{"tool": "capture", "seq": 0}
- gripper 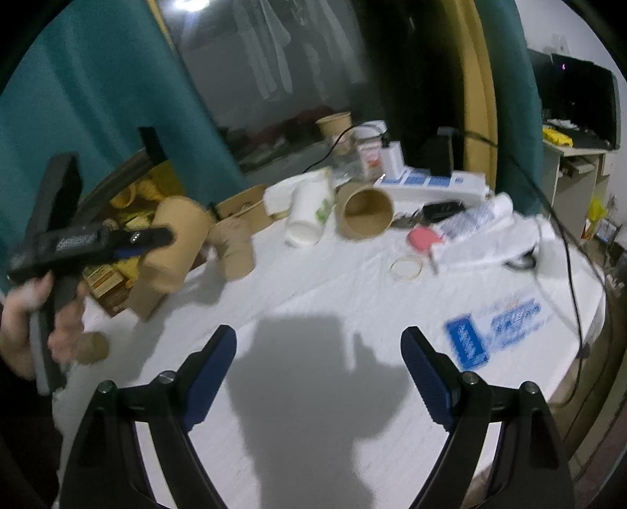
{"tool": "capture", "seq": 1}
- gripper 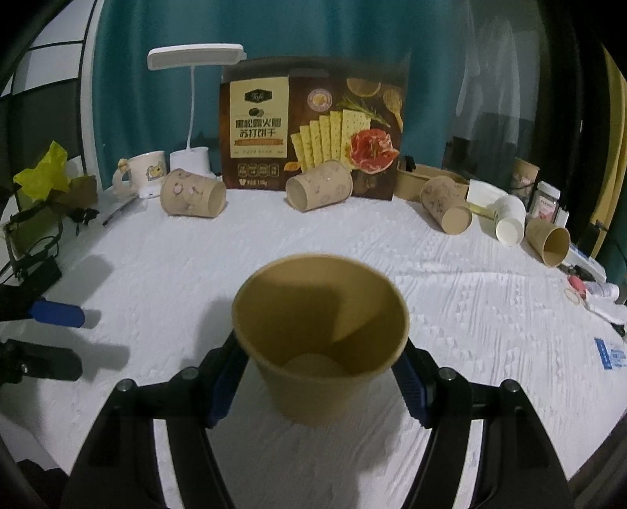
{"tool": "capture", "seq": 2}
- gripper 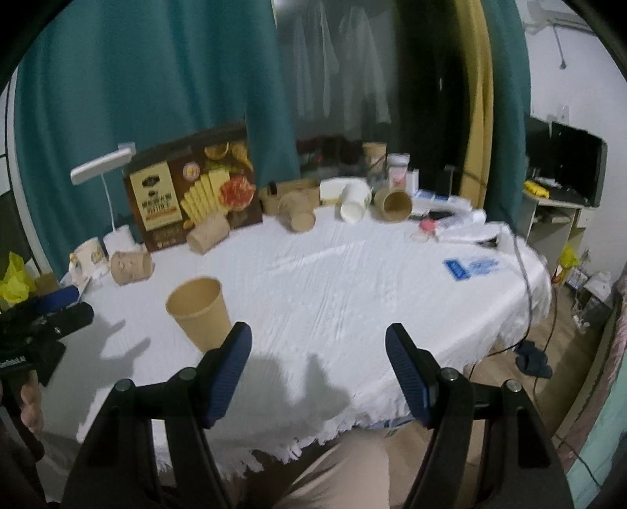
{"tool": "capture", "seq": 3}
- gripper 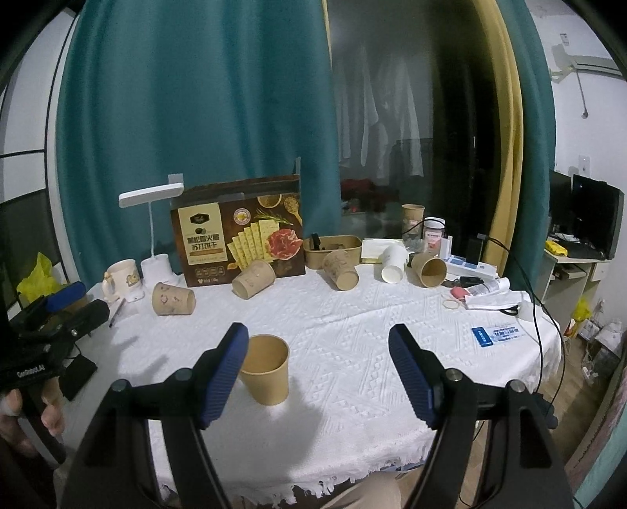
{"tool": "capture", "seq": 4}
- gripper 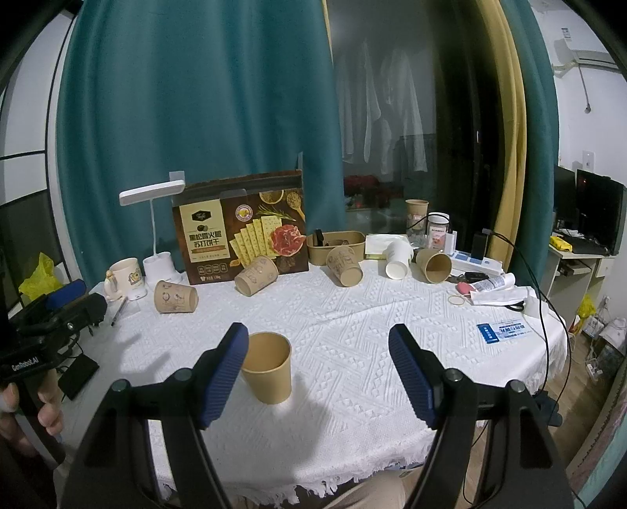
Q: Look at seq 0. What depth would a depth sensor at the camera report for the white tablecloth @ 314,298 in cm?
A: 28.4
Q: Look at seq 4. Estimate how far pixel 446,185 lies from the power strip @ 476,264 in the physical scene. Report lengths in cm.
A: 79.7
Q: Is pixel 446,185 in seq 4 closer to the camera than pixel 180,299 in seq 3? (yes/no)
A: No.
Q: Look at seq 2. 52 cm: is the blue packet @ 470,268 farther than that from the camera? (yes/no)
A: No.
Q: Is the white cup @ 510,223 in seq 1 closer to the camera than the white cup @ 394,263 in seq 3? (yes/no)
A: Yes.
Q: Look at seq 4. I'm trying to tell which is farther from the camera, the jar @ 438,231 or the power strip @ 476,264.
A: jar
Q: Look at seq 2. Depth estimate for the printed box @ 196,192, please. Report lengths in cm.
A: 50.5
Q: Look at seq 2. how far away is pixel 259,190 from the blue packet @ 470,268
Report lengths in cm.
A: 57.5
